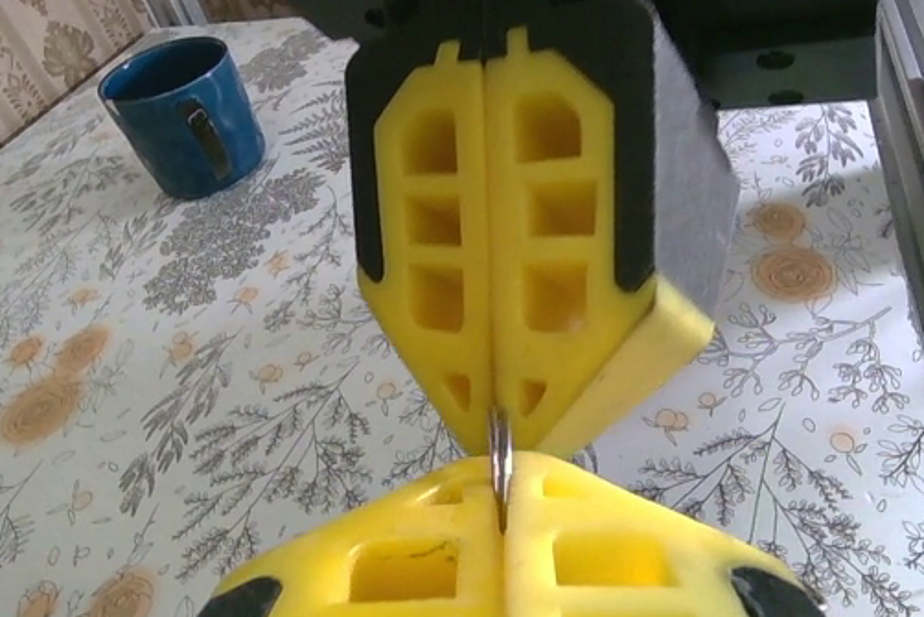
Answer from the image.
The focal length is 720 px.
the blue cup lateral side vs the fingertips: Left.
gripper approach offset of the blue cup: 14.8 inches.
